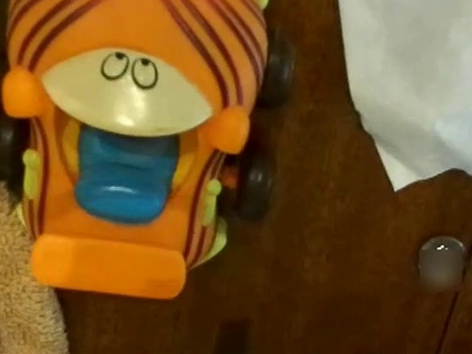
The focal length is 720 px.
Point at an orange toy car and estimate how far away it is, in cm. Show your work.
Position in the image: (136, 44)
Endpoints: (1, 96), (251, 110)
Span in pixels = √((251 − 1)² + (110 − 96)²) = 250 px
Real span ≈ 7.2 cm
Distance = focal length × real span / span in pixels = 720 × 7.2 / 250 = 20.7 cm
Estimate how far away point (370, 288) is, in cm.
31.4
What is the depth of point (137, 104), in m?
0.206
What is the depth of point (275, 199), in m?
0.293
